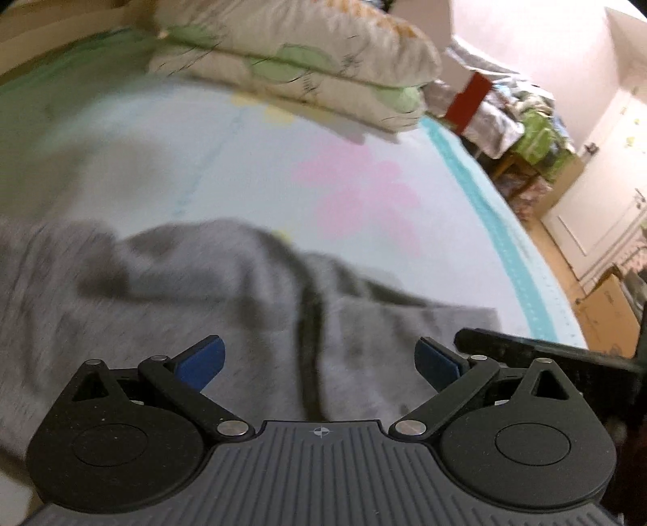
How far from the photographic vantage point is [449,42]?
781mm

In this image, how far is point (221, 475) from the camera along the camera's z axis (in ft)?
0.157

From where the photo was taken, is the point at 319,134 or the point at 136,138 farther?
the point at 319,134

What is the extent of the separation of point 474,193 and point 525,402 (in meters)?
0.782

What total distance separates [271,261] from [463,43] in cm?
200.5

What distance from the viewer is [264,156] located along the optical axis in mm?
406

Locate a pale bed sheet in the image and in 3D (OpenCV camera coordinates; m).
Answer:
(283,170), at (-0.049, -0.145, 0.401)

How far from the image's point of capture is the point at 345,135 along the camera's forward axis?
573mm

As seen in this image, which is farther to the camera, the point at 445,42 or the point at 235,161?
the point at 445,42

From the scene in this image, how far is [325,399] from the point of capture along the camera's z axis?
229mm

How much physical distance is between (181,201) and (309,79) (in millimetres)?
436

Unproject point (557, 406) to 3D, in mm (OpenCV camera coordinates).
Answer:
(60, 33, 53)

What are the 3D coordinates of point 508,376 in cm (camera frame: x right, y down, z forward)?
(5.9, 3.1, 7.7)

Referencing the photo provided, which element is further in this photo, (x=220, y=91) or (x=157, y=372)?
(x=220, y=91)

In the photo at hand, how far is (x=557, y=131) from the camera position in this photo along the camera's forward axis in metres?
1.252

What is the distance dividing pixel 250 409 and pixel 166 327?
3.34 inches

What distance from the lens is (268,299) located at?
249 millimetres

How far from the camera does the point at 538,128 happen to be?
50.27 inches
